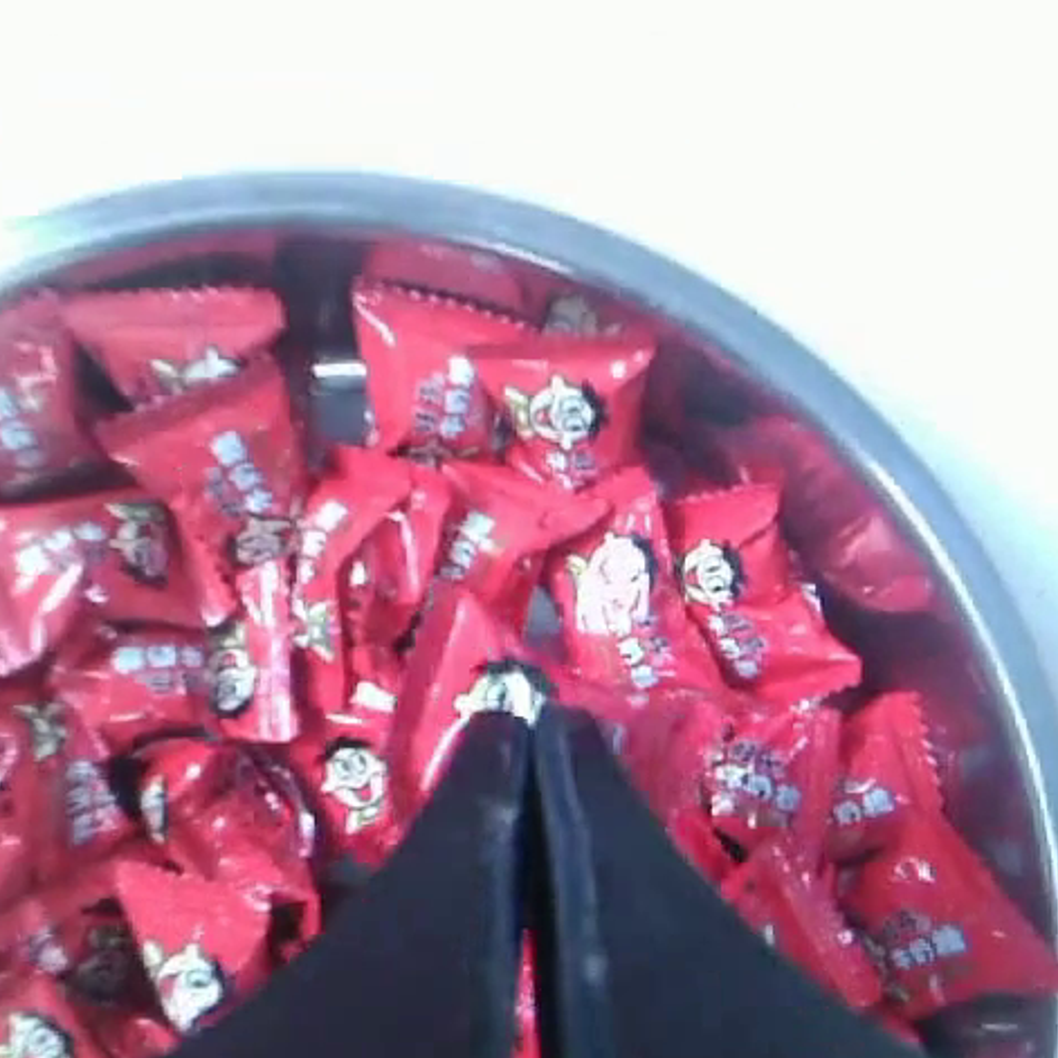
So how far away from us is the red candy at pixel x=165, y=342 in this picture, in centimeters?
approx. 16.4 cm

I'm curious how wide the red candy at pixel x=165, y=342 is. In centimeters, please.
approx. 1.6 cm

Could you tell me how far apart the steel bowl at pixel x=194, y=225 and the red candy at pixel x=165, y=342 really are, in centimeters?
approx. 1.8 cm

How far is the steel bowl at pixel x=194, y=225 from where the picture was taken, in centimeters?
approx. 15.7 cm

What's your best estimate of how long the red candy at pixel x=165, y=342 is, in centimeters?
approx. 2.6 cm

